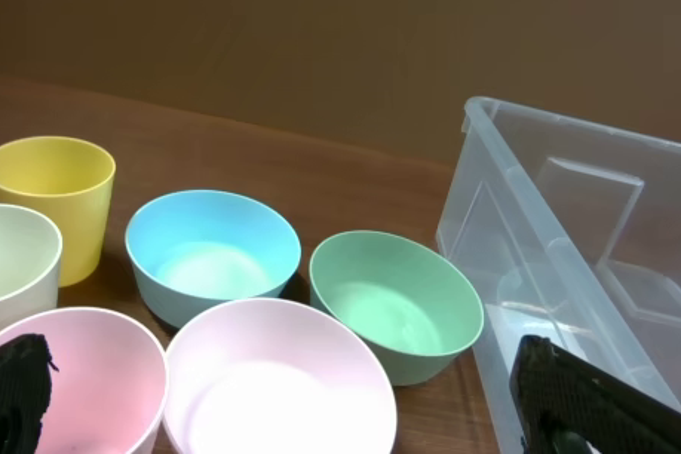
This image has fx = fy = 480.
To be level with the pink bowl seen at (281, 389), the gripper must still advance 13.0 cm.
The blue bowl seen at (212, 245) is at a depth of 38.8 cm.
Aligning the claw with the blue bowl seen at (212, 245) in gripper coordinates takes 5.8 cm left and 14.0 cm down.
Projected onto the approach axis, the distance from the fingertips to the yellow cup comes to 23.4 cm.
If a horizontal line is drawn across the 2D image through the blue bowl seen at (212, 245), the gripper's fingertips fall below it.
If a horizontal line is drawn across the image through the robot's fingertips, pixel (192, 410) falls below it.
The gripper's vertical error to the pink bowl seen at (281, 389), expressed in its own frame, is 15.8 cm down.
